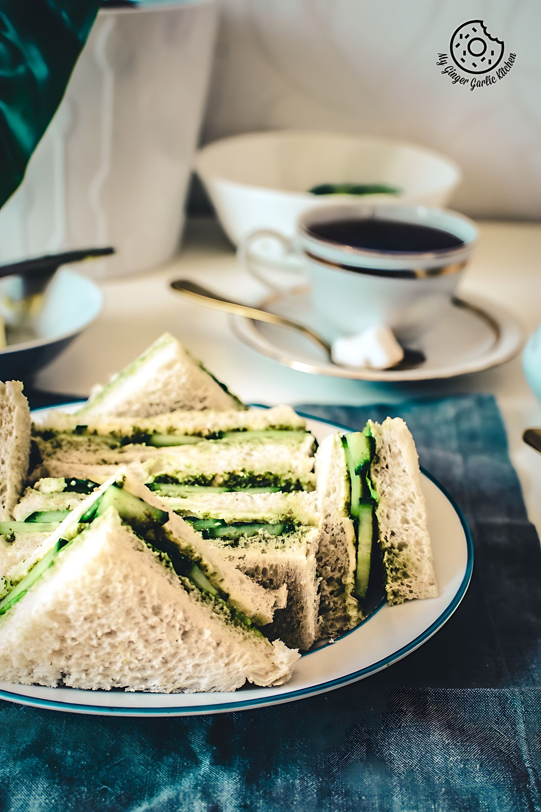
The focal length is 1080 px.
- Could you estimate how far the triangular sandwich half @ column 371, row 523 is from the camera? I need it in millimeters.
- 380 millimeters
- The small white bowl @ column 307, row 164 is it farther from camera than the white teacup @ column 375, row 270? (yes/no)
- yes
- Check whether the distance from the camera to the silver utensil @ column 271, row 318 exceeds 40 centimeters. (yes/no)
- yes
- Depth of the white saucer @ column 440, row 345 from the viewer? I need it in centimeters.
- 54.9 centimeters
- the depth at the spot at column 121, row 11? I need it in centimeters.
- 52.9 centimeters
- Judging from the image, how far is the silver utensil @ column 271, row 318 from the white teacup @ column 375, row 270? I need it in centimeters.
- 6.5 centimeters
